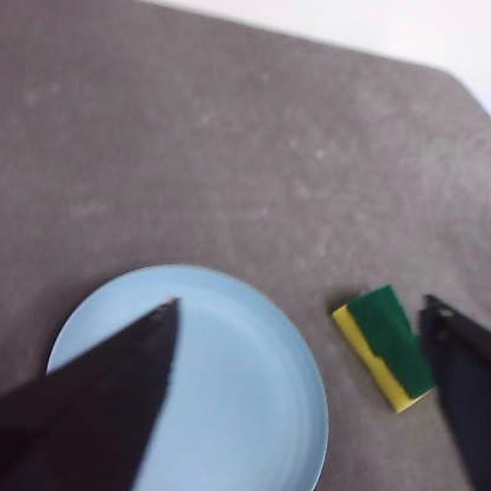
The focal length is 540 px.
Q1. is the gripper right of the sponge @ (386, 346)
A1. No

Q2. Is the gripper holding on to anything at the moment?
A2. No, it looks empty.

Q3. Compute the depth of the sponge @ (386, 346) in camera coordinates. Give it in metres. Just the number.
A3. 0.488

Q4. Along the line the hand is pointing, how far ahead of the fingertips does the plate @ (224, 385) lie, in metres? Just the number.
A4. 0.215

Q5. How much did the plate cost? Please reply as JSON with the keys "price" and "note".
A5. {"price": null, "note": "The photo can't show what the plate cost."}

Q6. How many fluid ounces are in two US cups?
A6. Two US cups hold 16 US fluid ounces.

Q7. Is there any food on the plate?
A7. No, none visible.

